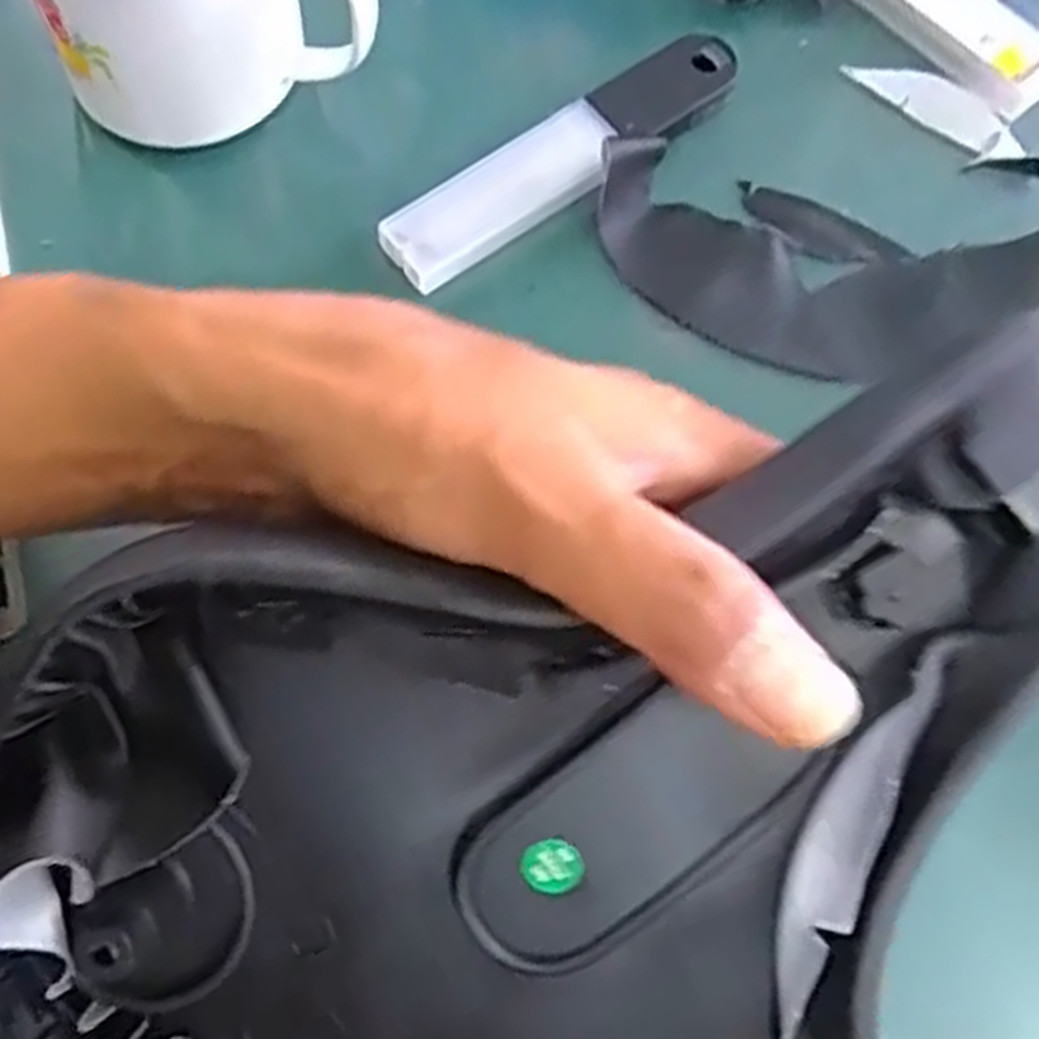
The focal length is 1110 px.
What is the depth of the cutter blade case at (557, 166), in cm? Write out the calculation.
Opposite edges: (393, 264), (733, 50)
Actual size ≈ 12.6 cm
Apparent size = sqrt((733 - 393)^2 + (264 - 50)^2) = 402 px
Depth = focal length * actual size / apparent size = 1110 * 12.6 / 402 = 34.8 cm
